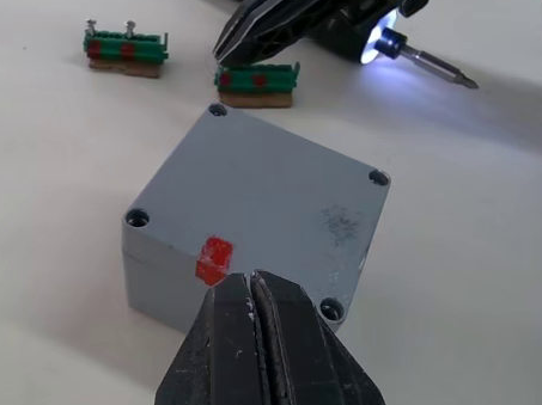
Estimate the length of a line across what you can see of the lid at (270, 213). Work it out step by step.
Real span ≈ 7.3 cm
Endpoints: (155, 175), (368, 246)
Span in the image = √((368 - 155)² + (246 - 175)²) = 225 px
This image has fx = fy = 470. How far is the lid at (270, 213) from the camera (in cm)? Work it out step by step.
Depth = focal length · real span / span in the image = 470 · 7.3 / 225 = 15.2 cm
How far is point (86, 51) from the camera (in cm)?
26.1
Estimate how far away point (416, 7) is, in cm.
25.7
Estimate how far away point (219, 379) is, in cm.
6.3
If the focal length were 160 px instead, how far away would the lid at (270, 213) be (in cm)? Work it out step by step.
Depth = focal length · real span / span in the image = 160 · 7.3 / 225 = 5.2 cm
